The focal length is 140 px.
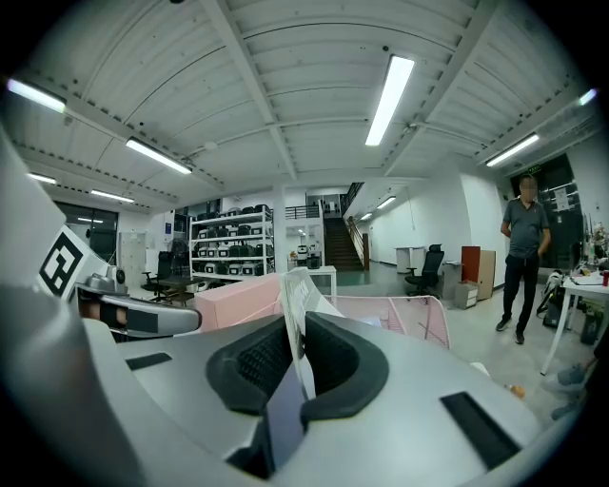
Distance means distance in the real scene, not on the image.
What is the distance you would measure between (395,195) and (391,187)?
485 mm

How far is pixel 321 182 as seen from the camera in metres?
3.043

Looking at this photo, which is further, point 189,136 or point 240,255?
point 240,255

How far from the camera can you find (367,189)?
12.972 ft

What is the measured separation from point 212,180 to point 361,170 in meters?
3.406

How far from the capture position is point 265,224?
105.83 inches

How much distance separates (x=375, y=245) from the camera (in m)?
5.340

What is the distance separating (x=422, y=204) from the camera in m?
2.939

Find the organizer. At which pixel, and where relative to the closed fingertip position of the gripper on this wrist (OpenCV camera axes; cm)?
[419, 318], offset (23.8, 10.0, 11.4)

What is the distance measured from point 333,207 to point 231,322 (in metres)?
5.702

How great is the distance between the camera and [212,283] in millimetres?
3096

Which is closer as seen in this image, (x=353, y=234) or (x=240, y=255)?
(x=240, y=255)

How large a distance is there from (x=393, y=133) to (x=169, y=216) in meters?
7.392

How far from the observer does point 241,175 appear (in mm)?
3002

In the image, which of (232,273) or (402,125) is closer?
(402,125)

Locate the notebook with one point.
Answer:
(297, 304)

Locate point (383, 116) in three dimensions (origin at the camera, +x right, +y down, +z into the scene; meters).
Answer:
(0.828, -1.301, 1.099)

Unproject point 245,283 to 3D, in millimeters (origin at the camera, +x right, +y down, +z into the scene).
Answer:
(-116, 86, 275)

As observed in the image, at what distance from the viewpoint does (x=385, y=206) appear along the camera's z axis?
4666 mm
